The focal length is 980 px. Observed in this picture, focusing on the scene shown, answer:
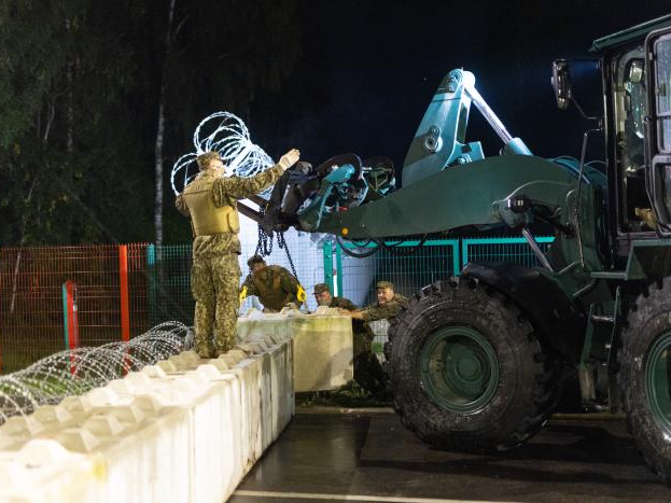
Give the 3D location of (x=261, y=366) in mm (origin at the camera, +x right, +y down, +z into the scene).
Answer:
(-620, 961, 8181)

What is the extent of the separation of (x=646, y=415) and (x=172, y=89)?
76.4ft

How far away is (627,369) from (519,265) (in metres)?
1.79

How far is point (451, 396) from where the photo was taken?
8245 mm

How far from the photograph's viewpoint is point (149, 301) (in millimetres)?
15534

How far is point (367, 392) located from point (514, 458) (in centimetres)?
362

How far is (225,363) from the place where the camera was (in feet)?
25.0

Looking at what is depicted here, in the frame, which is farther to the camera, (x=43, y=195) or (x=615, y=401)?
(x=43, y=195)

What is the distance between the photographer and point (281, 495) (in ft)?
22.5

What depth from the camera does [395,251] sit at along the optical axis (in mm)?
13381

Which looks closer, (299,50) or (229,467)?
(229,467)

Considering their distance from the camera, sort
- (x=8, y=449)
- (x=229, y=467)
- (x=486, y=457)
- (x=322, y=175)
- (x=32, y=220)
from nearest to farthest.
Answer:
(x=8, y=449) < (x=229, y=467) < (x=486, y=457) < (x=322, y=175) < (x=32, y=220)

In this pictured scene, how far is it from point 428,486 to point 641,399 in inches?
64.7

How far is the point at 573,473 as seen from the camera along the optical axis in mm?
7433

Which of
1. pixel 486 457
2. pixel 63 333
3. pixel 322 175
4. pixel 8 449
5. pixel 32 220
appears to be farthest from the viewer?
pixel 32 220

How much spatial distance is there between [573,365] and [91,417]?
14.0 ft

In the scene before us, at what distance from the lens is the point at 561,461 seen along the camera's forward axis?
309 inches

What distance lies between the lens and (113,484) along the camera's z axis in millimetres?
4240

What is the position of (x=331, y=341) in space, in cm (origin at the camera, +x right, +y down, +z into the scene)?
(-5, 102, 1110)

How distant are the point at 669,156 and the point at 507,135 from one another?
3.62 metres

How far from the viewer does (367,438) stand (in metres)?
8.97

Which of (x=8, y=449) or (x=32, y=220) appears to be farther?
(x=32, y=220)

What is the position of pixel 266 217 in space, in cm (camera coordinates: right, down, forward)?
(-72, -36, 1021)
